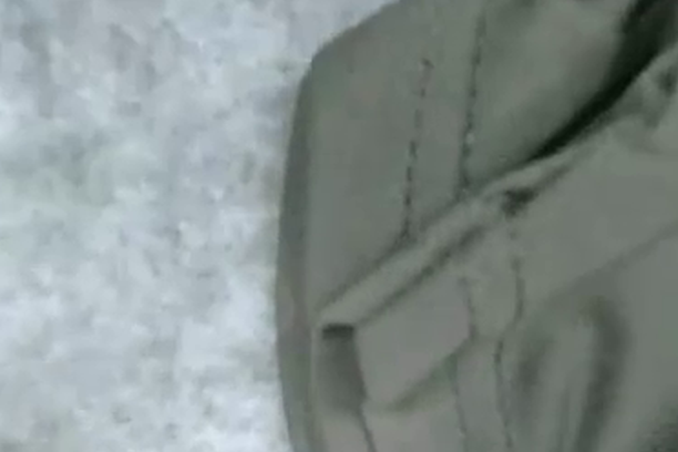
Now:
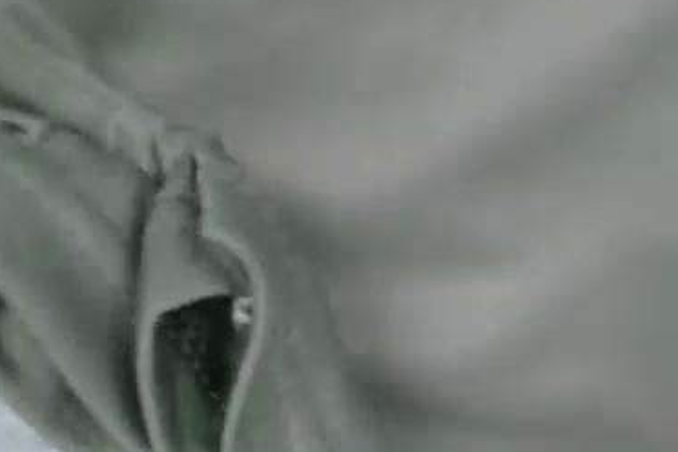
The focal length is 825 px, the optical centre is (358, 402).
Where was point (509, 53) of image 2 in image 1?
out of view
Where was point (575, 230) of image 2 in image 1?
out of view
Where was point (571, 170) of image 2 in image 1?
out of view
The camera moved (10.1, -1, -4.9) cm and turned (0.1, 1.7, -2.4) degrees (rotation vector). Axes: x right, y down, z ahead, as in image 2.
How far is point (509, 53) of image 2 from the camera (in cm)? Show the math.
In image 1: out of view, so can't triangulate
Estimated depth ≈ 12.0 cm
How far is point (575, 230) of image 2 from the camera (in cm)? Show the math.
In image 1: out of view, so can't triangulate
Estimated depth ≈ 13.0 cm
